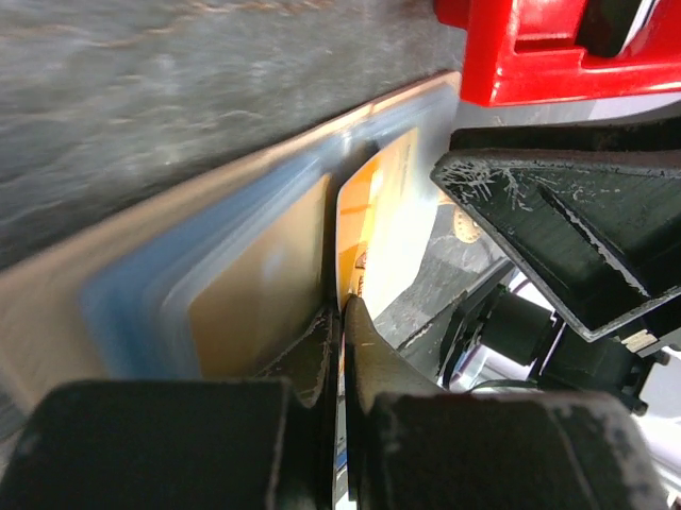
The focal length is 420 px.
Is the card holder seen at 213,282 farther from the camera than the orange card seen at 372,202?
Nope.
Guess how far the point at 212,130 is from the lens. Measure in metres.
0.082 m or so.
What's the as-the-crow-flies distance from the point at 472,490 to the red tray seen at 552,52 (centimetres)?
Best guess: 10.6 cm.
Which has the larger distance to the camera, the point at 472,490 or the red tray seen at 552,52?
The red tray seen at 552,52, I'd say.
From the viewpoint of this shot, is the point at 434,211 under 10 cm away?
Nope.
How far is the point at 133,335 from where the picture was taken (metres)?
0.085 m or so.
